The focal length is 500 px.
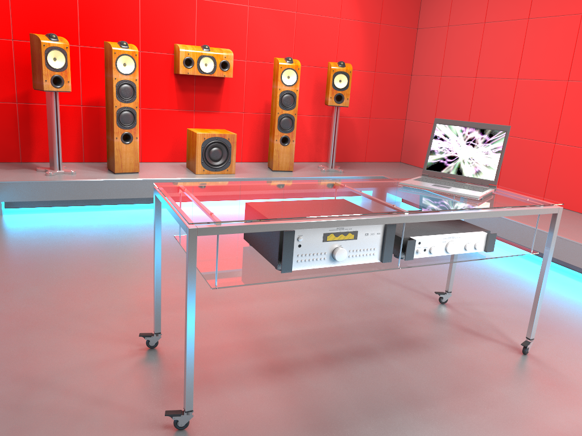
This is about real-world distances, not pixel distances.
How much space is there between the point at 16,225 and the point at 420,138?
4.11m

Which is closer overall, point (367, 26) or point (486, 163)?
point (486, 163)

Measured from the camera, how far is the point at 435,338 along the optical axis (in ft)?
7.60

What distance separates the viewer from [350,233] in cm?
171

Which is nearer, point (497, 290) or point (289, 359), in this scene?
point (289, 359)

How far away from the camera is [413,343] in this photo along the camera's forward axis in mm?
2256

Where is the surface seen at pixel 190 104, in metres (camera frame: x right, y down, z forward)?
(-0.96, -1.08, 4.80)

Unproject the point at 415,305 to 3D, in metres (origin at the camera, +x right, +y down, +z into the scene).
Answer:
(0.66, 0.46, 2.66)

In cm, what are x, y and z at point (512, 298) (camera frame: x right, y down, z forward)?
(125, 45, 285)

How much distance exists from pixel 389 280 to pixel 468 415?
125 centimetres

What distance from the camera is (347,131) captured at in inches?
220

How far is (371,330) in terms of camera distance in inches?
92.5

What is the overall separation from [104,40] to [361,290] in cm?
319

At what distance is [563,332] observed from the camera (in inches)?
97.2

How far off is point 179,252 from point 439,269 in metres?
1.65

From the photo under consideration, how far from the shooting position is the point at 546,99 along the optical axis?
4197 mm

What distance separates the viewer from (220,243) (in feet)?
6.30

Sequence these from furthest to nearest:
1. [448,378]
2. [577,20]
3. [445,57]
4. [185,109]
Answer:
[445,57] > [185,109] > [577,20] > [448,378]

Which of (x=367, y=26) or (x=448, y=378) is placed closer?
(x=448, y=378)

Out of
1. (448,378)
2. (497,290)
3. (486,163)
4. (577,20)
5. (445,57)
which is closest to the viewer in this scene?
(448,378)

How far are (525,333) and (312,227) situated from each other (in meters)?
1.46

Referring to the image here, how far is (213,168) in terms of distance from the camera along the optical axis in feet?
15.5

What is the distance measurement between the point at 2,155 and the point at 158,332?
3.09 m
